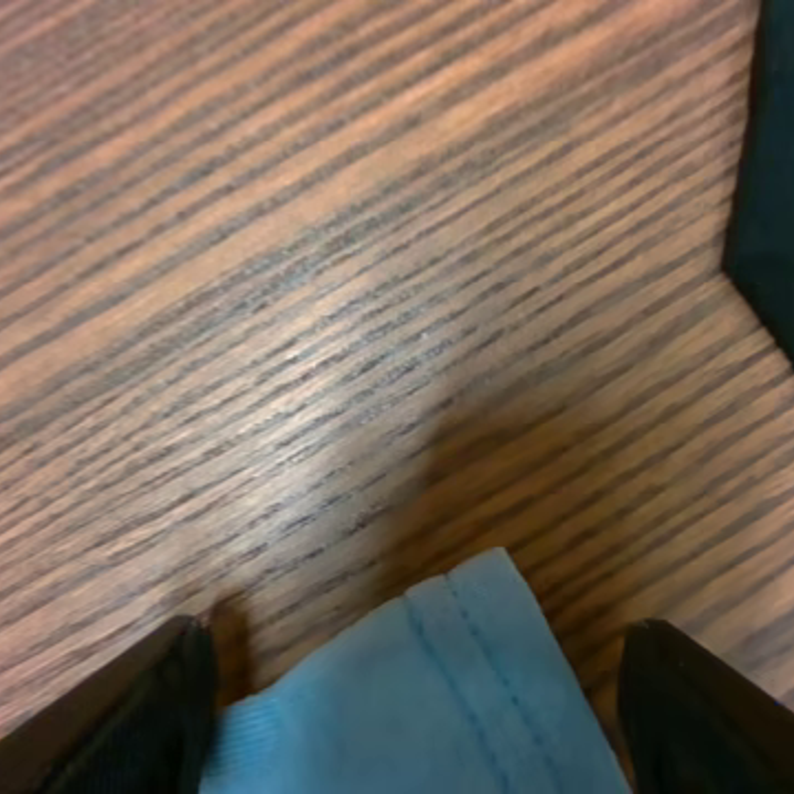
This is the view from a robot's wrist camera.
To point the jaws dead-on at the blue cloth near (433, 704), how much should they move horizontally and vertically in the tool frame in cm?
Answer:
0.3 centimetres to the right and 0.4 centimetres down
